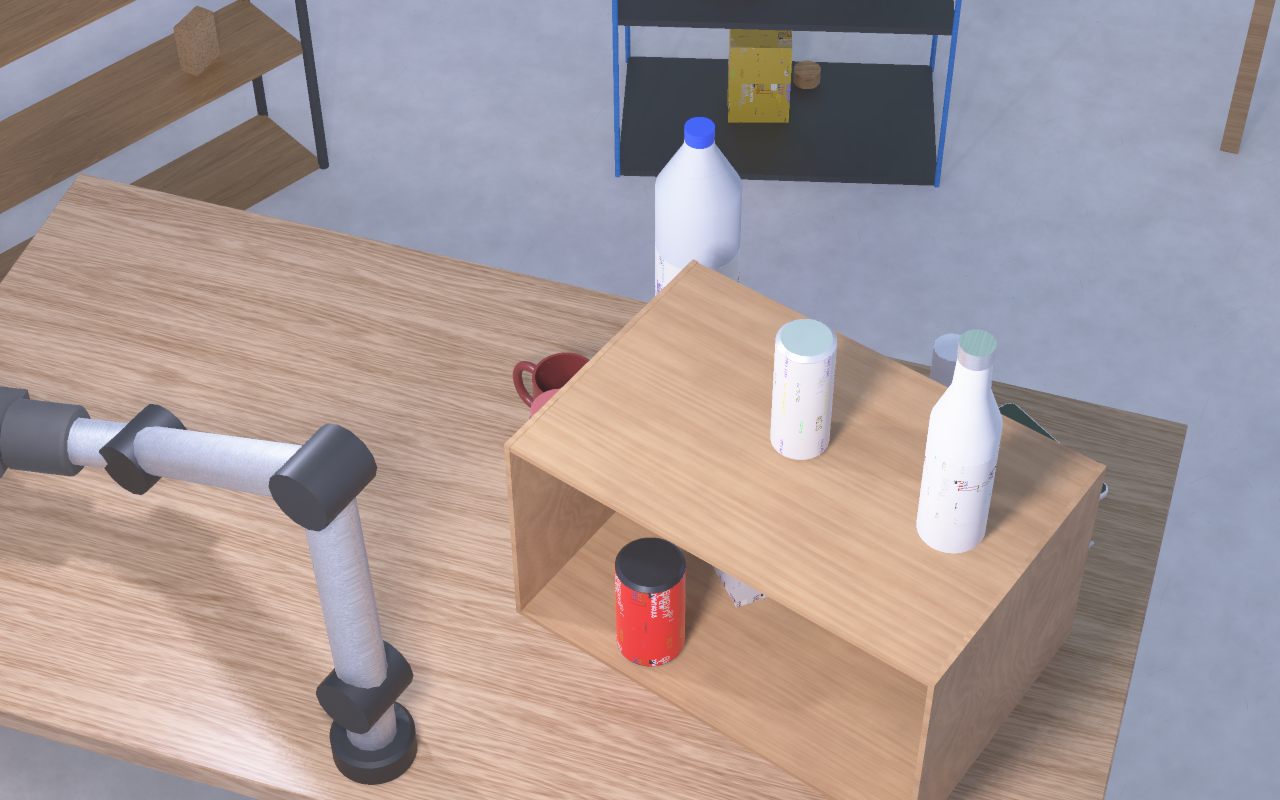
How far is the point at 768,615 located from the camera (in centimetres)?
226.9

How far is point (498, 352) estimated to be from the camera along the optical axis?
8.257ft

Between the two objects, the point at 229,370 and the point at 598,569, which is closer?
the point at 598,569

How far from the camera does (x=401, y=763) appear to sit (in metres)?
2.137

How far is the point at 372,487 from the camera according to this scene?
2.389 metres

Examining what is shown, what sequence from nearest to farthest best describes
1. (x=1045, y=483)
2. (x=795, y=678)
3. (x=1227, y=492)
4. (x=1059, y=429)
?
1. (x=1045, y=483)
2. (x=795, y=678)
3. (x=1059, y=429)
4. (x=1227, y=492)

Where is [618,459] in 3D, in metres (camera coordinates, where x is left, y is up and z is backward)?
(0.019, -0.053, -2.084)

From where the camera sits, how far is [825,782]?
214.0 centimetres

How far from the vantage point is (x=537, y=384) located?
2385 millimetres

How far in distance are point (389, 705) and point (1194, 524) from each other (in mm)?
1585

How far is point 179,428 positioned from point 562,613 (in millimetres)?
409

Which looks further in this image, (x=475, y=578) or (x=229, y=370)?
(x=229, y=370)

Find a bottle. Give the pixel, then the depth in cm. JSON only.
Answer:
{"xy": [961, 451], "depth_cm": 191.2}

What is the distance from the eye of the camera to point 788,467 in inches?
81.76

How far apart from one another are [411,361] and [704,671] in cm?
51.5

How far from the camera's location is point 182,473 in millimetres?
2102

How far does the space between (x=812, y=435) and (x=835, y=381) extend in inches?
4.24

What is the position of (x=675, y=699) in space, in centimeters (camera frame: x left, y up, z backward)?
(-3.4, -28.3, -220.3)
